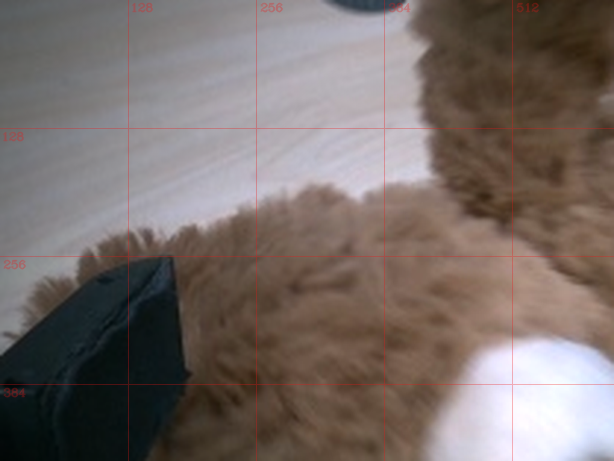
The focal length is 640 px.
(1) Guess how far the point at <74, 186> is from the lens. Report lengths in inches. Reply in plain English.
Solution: It's 9.5 inches away.
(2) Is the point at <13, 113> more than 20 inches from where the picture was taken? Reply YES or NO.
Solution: NO.
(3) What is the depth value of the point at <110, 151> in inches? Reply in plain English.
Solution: The camera is 9.9 inches from the point at <110, 151>.
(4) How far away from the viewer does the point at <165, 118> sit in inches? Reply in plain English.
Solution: It's 10.3 inches away.
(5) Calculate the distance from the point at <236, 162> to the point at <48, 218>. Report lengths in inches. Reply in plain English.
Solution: Straight line: 2.7 inches.
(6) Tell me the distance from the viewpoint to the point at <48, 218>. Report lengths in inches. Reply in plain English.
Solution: Looks like 9.2 inches.
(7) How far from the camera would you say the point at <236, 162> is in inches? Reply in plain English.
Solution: 9.9 inches.
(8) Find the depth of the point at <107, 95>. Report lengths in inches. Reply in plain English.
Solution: Around 10.4 inches.
